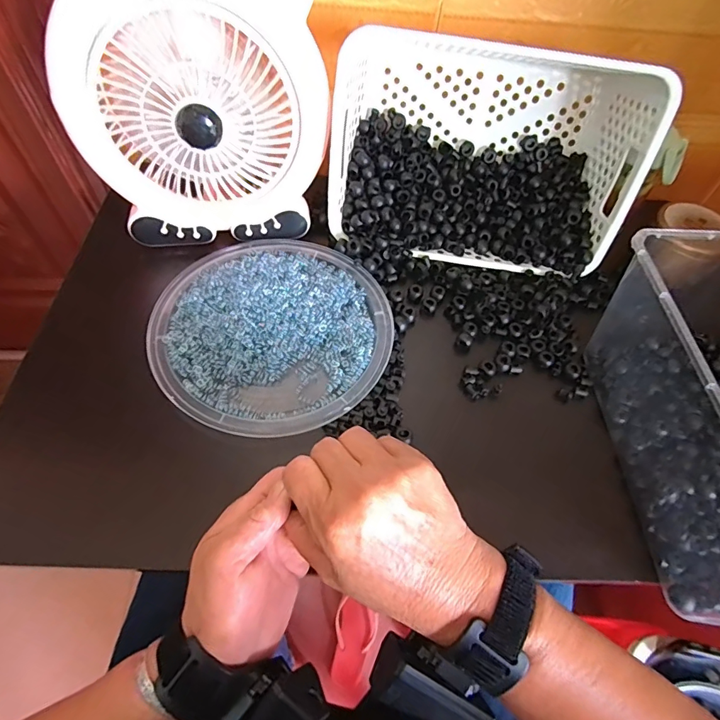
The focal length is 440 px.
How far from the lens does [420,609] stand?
233mm

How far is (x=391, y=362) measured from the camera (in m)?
0.436

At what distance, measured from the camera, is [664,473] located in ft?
1.276

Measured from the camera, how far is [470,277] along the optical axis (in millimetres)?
505

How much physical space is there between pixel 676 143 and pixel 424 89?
0.906ft

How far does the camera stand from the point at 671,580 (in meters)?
0.346

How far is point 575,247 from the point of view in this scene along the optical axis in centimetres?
49.9

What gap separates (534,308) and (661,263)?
0.611 feet

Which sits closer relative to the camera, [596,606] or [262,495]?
[262,495]

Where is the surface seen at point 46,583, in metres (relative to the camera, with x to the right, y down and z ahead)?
(-0.782, 0.557, 1.099)

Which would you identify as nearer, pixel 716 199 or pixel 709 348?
pixel 709 348

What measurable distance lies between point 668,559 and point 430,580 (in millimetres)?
245

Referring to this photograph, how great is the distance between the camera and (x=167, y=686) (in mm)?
239

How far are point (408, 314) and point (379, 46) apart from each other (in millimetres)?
294

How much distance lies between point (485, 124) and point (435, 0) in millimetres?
133

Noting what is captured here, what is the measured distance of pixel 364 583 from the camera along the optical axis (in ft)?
0.762

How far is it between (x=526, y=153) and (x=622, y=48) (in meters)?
0.146

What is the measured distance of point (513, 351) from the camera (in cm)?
45.6

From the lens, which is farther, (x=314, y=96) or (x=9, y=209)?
(x=9, y=209)

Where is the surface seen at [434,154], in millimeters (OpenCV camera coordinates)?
(90, -247, 529)

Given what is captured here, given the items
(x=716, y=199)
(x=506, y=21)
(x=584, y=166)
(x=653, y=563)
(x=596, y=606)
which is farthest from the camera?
(x=596, y=606)

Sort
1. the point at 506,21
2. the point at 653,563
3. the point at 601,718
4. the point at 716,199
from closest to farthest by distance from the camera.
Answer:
the point at 601,718 < the point at 653,563 < the point at 506,21 < the point at 716,199

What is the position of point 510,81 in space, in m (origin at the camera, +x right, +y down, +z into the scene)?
(0.168, -0.310, 0.490)
